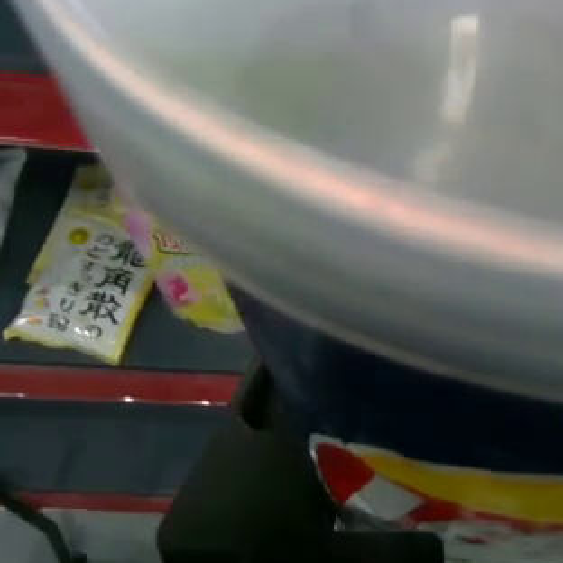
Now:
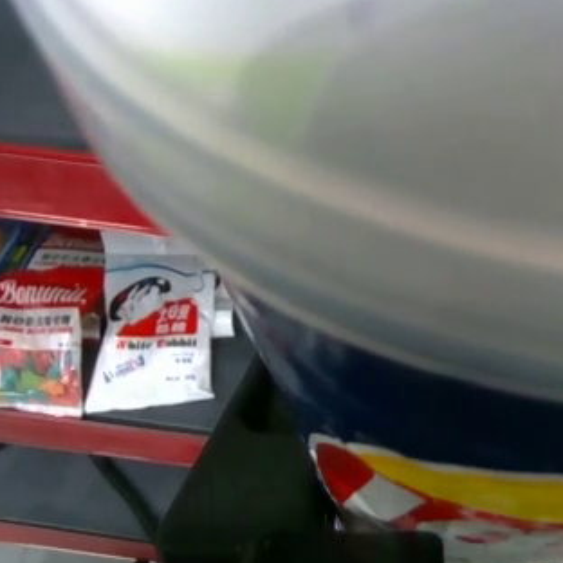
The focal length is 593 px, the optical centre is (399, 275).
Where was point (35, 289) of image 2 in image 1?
out of view
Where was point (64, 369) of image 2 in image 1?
out of view
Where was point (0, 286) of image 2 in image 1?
out of view
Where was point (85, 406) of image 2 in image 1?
out of view
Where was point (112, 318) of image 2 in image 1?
out of view
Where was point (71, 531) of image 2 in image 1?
out of view
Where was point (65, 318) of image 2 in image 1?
out of view
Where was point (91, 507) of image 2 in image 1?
out of view
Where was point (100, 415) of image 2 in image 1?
out of view
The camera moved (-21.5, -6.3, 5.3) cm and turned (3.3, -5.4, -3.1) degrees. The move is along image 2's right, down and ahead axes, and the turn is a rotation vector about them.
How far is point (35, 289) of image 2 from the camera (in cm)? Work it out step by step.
Match in image 1: out of view, so can't triangulate
Depth ≈ 67.2 cm
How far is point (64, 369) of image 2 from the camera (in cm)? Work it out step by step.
Match in image 1: out of view, so can't triangulate
Depth ≈ 64.5 cm
